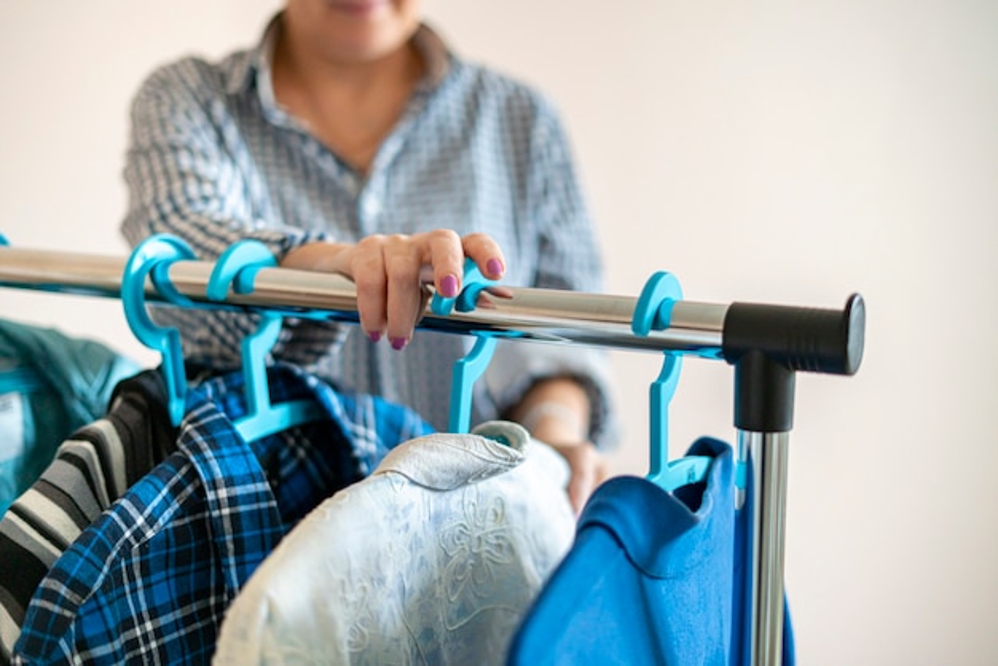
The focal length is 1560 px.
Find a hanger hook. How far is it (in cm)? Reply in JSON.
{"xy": [141, 319], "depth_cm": 86.7}
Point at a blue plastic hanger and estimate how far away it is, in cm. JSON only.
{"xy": [665, 386], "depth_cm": 76.5}
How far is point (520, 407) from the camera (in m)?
1.24
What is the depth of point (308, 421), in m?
0.91
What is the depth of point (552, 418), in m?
1.20
